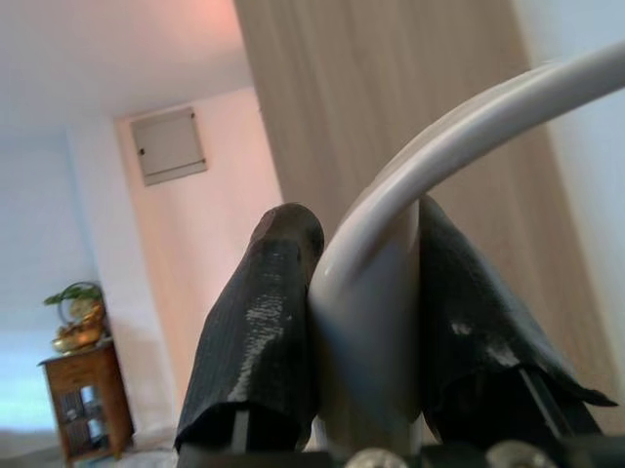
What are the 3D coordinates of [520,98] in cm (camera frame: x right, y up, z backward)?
(3.6, 2.2, -6.7)

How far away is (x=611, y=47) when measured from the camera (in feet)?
0.22

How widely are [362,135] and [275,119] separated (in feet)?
0.45

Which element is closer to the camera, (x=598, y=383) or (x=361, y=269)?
(x=361, y=269)

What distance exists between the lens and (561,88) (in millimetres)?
67

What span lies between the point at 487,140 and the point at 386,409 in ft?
0.16

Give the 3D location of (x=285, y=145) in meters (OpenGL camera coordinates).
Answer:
(-0.041, 0.133, -0.625)

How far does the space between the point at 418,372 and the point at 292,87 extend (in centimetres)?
60.7

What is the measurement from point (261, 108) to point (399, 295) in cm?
60.5

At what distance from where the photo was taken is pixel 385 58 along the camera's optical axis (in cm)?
60.8

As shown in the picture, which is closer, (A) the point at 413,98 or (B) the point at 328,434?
(B) the point at 328,434

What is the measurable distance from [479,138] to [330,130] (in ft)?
1.87

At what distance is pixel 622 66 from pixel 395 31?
61.6 centimetres

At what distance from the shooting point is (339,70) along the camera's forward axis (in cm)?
61.2

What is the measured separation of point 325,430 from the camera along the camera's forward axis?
0.234 ft

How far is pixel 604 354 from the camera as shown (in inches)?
24.68

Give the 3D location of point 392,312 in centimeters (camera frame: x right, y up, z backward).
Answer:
(1.2, -1.3, -6.2)

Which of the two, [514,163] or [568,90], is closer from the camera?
[568,90]

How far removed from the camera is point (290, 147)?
62.5 cm

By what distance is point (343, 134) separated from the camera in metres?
0.62

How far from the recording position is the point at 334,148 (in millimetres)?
621
